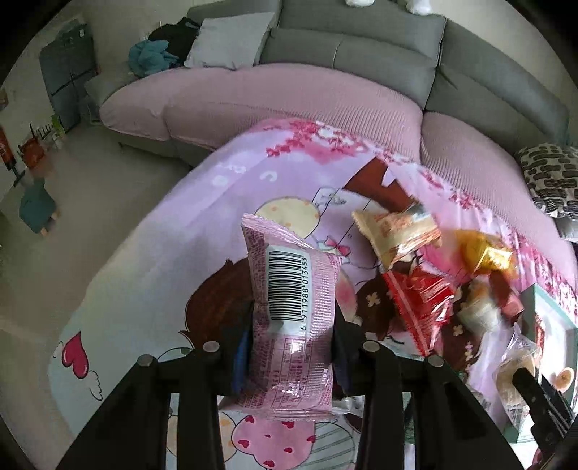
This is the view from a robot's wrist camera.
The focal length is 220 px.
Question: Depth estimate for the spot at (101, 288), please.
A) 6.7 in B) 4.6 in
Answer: A

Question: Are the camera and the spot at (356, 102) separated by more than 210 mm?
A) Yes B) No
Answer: A

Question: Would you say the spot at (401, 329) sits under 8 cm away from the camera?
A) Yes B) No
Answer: B

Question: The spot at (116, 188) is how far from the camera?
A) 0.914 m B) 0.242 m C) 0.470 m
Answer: A

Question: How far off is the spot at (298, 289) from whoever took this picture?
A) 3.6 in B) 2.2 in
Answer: A

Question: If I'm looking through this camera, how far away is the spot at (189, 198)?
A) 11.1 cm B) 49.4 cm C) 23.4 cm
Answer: C

